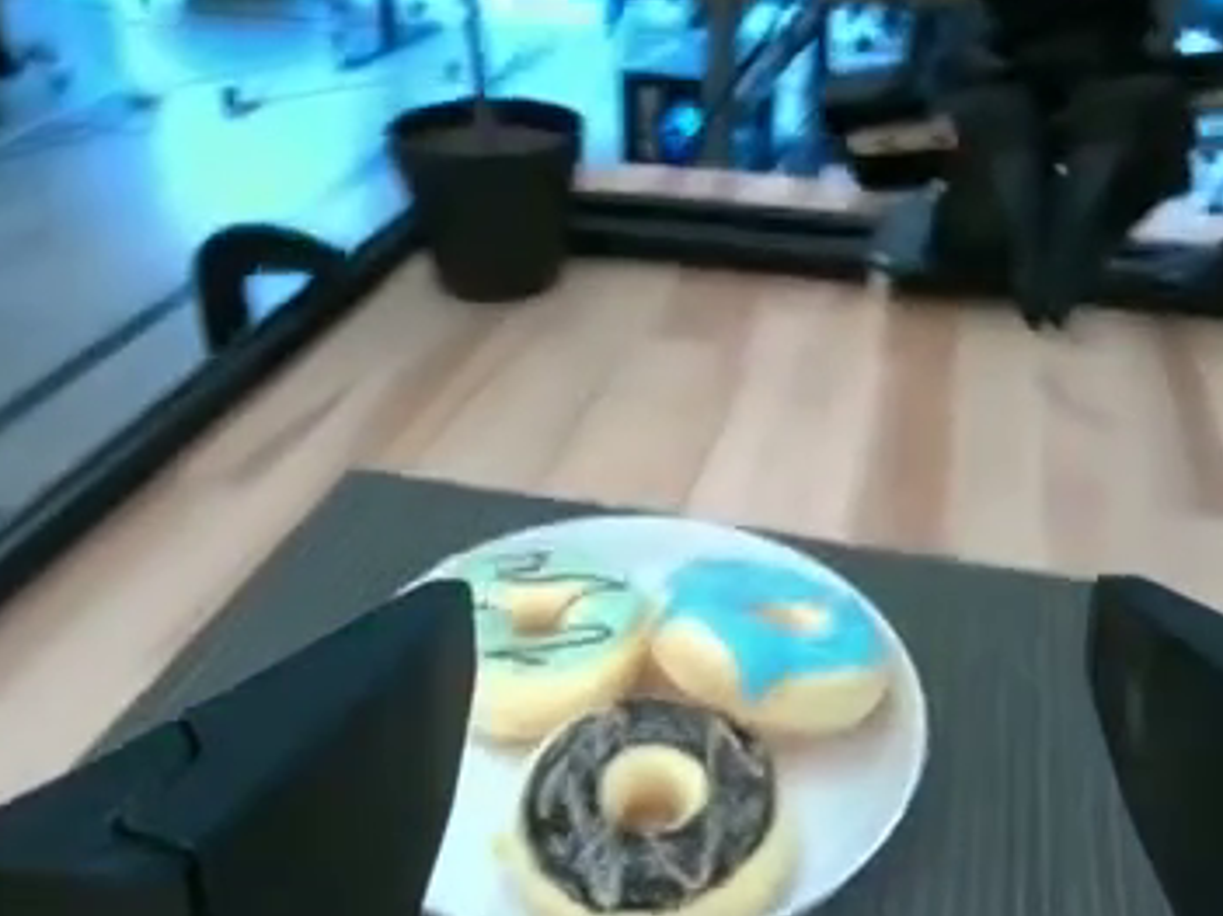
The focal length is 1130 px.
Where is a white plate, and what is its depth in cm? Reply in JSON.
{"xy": [844, 774], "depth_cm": 36.5}
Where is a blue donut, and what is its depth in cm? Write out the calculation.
Location: (792, 625)
Edges: (667, 614), (883, 653)
Span in pixels = √((883 − 667)² + (653 − 614)²) = 219 px
True span ≈ 7.3 cm
Distance from the camera = focal length × true span / span in pixels = 1130 × 7.3 / 219 = 37.7 cm
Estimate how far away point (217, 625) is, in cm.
43.6
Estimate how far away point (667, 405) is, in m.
0.591
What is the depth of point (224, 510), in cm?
50.5
